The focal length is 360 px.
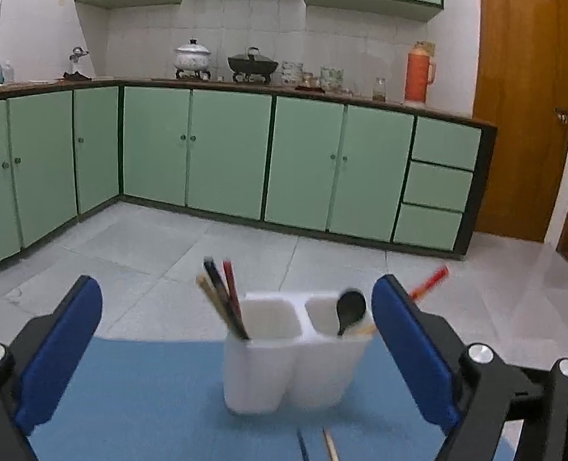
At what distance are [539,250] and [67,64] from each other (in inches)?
141.87

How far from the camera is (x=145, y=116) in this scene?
6.239ft

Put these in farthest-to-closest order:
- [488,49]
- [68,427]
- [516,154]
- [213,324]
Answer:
[516,154] → [488,49] → [213,324] → [68,427]

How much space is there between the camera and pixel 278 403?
0.379 m

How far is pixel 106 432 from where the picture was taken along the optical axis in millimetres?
301

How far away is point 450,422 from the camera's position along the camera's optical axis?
0.234 ft

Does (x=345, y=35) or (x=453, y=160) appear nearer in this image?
(x=453, y=160)

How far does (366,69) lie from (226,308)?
2.186 meters

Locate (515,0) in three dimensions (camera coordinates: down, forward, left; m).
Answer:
(-1.441, 1.681, -1.644)

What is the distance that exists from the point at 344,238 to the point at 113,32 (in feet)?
7.470

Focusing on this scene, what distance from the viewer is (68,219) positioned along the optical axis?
1.638m

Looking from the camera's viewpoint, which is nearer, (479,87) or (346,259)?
(346,259)

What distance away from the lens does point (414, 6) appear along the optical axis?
1.587 metres

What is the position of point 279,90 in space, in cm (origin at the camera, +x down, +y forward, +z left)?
(-70.0, 172.0, 1.5)

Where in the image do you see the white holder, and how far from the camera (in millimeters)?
[297,354], 332 millimeters

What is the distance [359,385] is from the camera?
0.425m

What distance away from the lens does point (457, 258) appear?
6.313 ft

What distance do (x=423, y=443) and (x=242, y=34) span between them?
2.397 m
